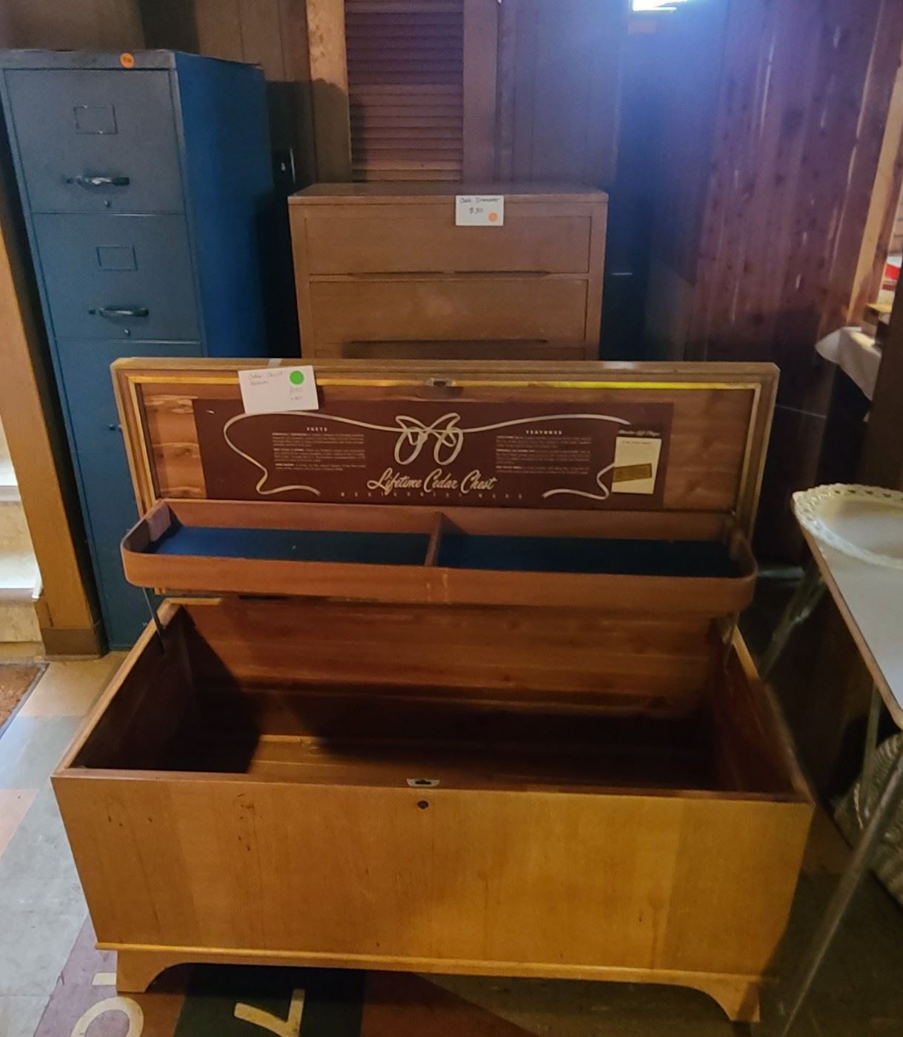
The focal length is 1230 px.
Input: Figure out the length of the open chest lid located at column 450, row 484. Use m.
Output: 1.09
Input: Which object is longer along its longest side, the white price tag located at column 278, row 389 or the removable tray?
Output: removable tray
Input: Give me the range from the camera to the brown label on lid located at column 435, row 453. Use m.
Output: 2.16
Input: How far does the open chest lid located at column 450, row 484 lie from the point of view of this shot in m?
Output: 2.19
Input: Please give distance of the white price tag located at column 278, row 389 from the removable tray located at column 444, row 558. Use m.
Output: 0.41
